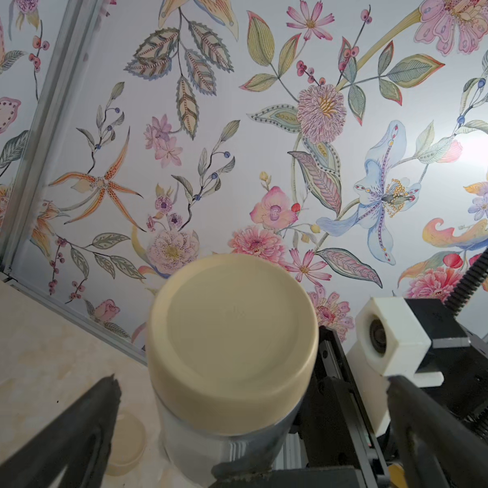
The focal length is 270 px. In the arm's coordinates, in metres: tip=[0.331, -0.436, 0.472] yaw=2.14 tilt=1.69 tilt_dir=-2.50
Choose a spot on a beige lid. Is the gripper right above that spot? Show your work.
Beige lid: pixel (232, 326)
Spot straight below the gripper: (245, 406)
Offset right in the picture ≈ -0.011 m
Offset up in the picture ≈ 0.029 m
Picture right, in the arm's axes = (cos(yaw), sin(yaw)) = (cos(2.14), sin(2.14)) = (-0.539, 0.842)
Picture up, in the arm's axes = (-sin(yaw), cos(yaw)) = (-0.842, -0.539)
Move = offset right × picture right + offset up × picture up = -0.011 × (-0.539, 0.842) + 0.029 × (-0.842, -0.539) = (-0.018, -0.025) m
New position = tip + move = (0.331, -0.436) + (-0.018, -0.025) = (0.313, -0.461) m
Distance to move = √((-0.018)² + (-0.025)²) = 0.031 m
Lined up (within 0.02 m)? 0.031 ≥ 0.02, so no
